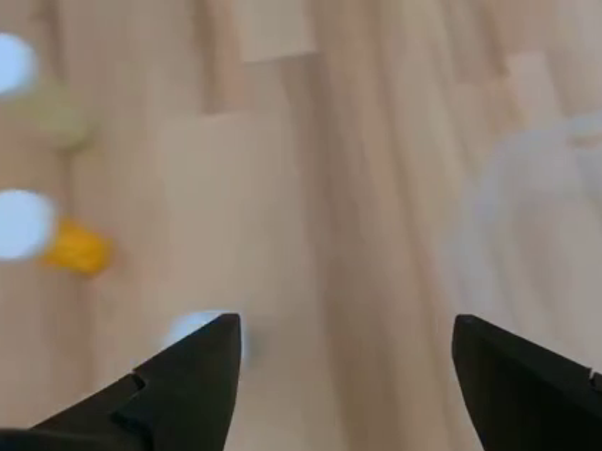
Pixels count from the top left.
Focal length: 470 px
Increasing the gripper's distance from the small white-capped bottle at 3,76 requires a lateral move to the right.
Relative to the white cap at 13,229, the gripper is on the right.
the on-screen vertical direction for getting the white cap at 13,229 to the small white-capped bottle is up
